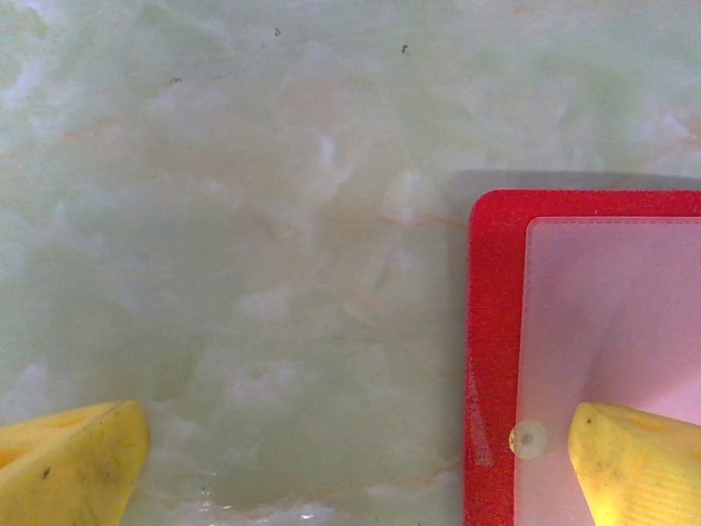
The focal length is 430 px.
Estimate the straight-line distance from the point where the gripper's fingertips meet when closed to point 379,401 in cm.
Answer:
0.6

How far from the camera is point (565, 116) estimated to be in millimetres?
99

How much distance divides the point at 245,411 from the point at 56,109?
0.078 meters

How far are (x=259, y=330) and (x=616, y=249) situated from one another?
0.081m

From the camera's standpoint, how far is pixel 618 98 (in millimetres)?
99

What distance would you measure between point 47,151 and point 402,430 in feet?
0.327

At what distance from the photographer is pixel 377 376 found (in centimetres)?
9.7

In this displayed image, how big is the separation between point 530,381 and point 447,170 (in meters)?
0.051

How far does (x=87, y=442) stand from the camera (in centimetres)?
7.7

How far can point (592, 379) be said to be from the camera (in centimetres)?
9.6

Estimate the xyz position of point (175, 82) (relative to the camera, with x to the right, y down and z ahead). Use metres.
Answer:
(-0.038, -0.039, 0.094)

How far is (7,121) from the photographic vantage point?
0.301 feet

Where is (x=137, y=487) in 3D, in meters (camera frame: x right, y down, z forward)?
(-0.047, 0.050, 0.095)

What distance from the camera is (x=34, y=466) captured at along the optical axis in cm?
6.5

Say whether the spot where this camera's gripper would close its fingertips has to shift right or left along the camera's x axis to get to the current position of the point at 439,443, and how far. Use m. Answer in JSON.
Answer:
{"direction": "right", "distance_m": 0.019}

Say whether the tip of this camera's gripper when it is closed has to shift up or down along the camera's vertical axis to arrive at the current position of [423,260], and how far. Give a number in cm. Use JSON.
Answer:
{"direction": "up", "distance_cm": 3.0}

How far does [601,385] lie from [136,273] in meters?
0.107

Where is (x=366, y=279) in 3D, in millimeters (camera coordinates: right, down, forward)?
(4, 4, 97)

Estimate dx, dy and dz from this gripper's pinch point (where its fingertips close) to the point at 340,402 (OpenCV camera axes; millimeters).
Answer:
(-3, 2, 2)

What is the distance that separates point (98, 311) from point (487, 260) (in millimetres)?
86

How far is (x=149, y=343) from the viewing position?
9.4 cm

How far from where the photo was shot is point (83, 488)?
0.251ft
